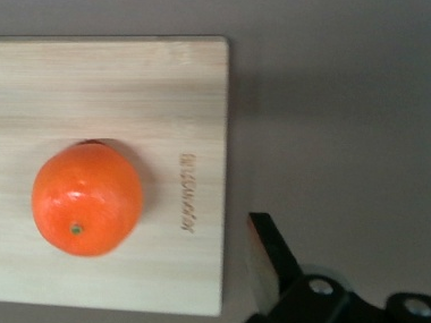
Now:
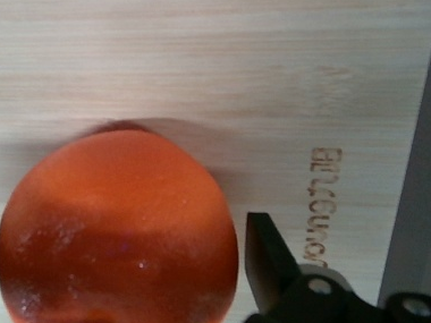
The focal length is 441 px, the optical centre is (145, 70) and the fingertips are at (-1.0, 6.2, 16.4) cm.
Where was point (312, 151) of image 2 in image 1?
[180, 155]
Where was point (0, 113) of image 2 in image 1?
[31, 135]
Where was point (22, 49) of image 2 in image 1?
[44, 104]
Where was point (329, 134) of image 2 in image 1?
[187, 147]
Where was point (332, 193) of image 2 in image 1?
[193, 177]
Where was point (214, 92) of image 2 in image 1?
[134, 126]
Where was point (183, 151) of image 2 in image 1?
[121, 155]
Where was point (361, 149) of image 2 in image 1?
[203, 154]
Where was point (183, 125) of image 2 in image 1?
[120, 141]
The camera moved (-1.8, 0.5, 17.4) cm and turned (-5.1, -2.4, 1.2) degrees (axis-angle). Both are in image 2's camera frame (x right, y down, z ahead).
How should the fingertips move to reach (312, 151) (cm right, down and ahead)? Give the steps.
Match in image 1: (180, 155)
Lens distortion: small
Corrected for the turn = (180, 155) rotated by (5.1, 2.4, -1.2) degrees = (199, 114)
Parallax in x = 199 - 312 = -113 px
Pixels from centre = 199 - 145 = 54 px
Depth = (focal length · move right - pixels from centre · move ahead) / parallax = (441 · (-1.8) - 54 · 17.4) / (-113) = (-793.8 - 939.6) / (-113) = -1733.4 / (-113) = 15.3 cm
Right of the camera = (x - centre x) · depth / focal length = (312 - 145) · 15.3 / 441 = 5.8 cm
Down from the camera = (y - centre y) · depth / focal length = (151 - 70) · 15.3 / 441 = 2.8 cm
Offset = (right, down, depth) - fingertips = (5.8, 2.8, 15.3) - (-1.0, 6.2, 16.4) = (6.8, -3.4, -1.1) cm
Would the fingertips close on that exact spot? no
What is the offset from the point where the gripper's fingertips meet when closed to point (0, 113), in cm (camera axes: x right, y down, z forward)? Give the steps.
Match in image 1: (31, 135)
Lens distortion: small
Corrected for the turn = (31, 135) rotated by (5.1, 2.4, -1.2) degrees = (52, 97)
Parallax in x = 52 - 0 = 52 px
Pixels from centre = 52 - 145 = -93 px
Depth = (focal length · move right - pixels from centre · move ahead) / parallax = (441 · (-1.8) - (-93) · 17.4) / 52 = (-793.8 - (-1618.2)) / 52 = 824.4 / 52 = 15.9 cm
Right of the camera = (x - centre x) · depth / focal length = (0 - 145) · 15.9 / 441 = -5.2 cm
Down from the camera = (y - centre y) · depth / focal length = (113 - 70) · 15.9 / 441 = 1.6 cm
Offset = (right, down, depth) - fingertips = (-5.2, 1.6, 15.9) - (-1.0, 6.2, 16.4) = (-4.2, -4.6, -0.5) cm
Would the fingertips close on that exact spot? no
